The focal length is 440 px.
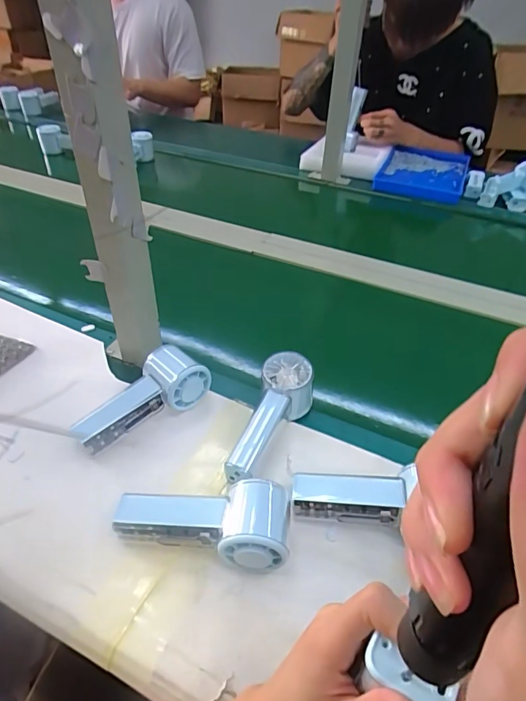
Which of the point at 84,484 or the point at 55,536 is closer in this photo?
the point at 55,536

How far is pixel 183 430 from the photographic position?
0.486m

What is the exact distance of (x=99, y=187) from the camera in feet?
1.272

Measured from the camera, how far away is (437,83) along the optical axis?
1.132 metres

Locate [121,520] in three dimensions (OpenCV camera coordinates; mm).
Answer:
(-123, 147, 379)

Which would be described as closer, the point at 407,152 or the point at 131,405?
the point at 131,405

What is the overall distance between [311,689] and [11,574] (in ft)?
0.881

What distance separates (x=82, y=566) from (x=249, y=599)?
0.470 feet

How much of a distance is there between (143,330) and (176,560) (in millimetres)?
272

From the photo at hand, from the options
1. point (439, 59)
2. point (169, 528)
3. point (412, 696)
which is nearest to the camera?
point (412, 696)

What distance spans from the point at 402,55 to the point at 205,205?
1.952 feet

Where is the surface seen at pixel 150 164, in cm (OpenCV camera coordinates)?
(-28.7, -47.3, 113.1)

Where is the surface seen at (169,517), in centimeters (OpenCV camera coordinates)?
(-8.0, 14.3, 37.5)

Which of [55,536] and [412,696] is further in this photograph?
[55,536]

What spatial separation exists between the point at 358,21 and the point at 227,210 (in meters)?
0.542

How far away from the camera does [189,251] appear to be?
0.736m

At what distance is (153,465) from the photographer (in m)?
0.453

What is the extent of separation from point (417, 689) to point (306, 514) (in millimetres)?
212

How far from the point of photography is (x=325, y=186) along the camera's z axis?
106.2cm

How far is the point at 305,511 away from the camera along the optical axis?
405 mm

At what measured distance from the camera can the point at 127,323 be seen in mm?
533

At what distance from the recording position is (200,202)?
123.0 cm

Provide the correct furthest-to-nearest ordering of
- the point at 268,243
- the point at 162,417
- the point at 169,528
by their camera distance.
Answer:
the point at 268,243 > the point at 162,417 > the point at 169,528
